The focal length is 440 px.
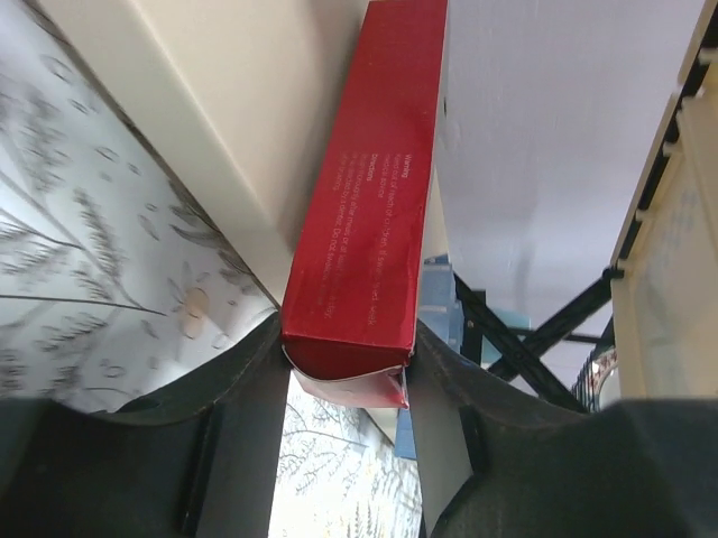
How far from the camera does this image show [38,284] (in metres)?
0.100

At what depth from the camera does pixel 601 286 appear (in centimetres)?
49.8

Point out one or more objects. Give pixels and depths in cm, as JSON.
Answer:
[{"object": "cream board", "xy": [237, 101], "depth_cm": 12.3}, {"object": "red toothpaste carton", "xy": [376, 191], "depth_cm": 14.9}]

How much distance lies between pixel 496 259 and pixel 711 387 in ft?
1.202

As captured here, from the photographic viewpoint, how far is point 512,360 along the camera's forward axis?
18.92 inches

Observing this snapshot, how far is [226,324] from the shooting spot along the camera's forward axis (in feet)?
0.554

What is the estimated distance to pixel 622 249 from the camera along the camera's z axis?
453mm

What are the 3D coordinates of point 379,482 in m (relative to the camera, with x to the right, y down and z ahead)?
(0.027, 0.190, 0.397)

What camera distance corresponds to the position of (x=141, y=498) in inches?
2.10

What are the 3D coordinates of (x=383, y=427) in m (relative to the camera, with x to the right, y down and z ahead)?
(0.027, 0.126, 0.359)

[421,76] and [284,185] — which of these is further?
[421,76]

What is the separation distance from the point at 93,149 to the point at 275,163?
5.3 cm

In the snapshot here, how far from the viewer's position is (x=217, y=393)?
8.1cm

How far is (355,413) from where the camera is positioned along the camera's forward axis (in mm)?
321

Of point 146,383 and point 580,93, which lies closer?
point 146,383

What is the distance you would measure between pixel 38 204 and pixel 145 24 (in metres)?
0.047

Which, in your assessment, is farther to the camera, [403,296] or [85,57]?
[403,296]

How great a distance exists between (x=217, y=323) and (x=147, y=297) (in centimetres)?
3.6
